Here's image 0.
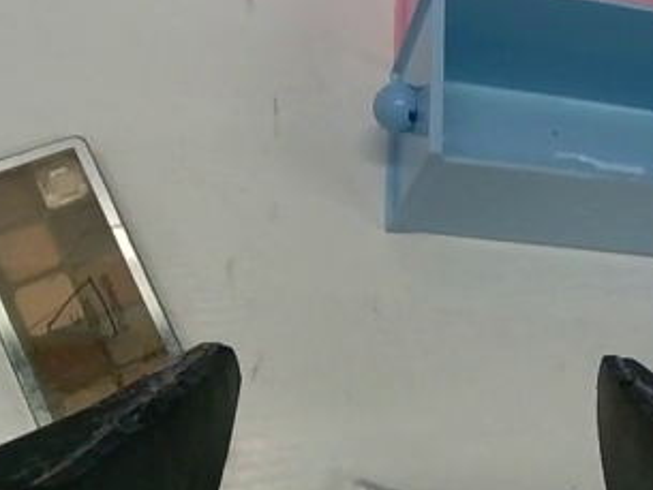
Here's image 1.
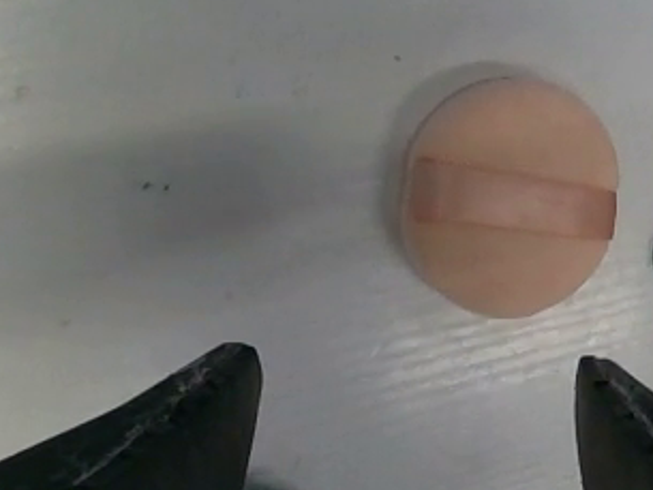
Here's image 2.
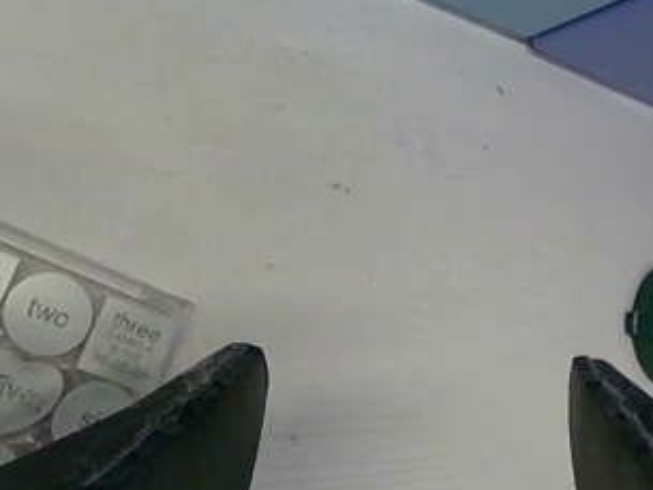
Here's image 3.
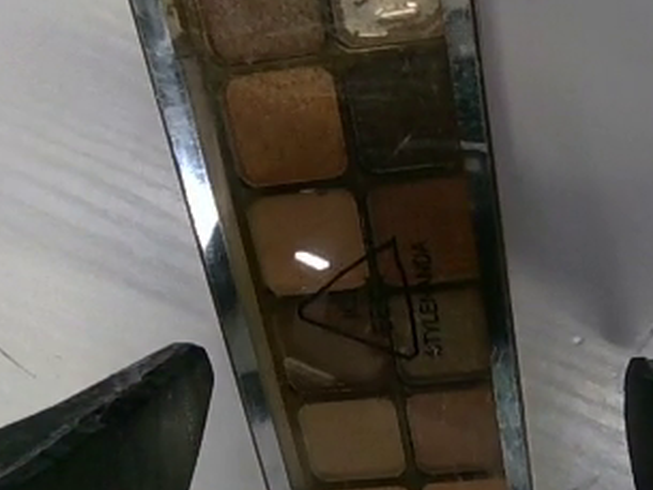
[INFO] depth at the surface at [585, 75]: 13.5 cm
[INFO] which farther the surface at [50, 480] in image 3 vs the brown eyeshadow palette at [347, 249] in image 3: the brown eyeshadow palette at [347, 249] in image 3
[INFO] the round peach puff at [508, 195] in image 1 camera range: 19.6 cm
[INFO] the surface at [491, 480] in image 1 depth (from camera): 22.5 cm
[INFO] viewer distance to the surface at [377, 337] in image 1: 20.7 cm
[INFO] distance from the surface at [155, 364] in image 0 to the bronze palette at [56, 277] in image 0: 4.6 cm
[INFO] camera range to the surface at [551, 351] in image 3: 15.5 cm
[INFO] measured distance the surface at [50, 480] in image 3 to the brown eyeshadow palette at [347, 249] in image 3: 6.7 cm
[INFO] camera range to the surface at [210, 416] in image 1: 13.0 cm
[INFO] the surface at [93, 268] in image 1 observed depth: 18.6 cm
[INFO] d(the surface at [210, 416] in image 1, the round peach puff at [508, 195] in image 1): 9.7 cm
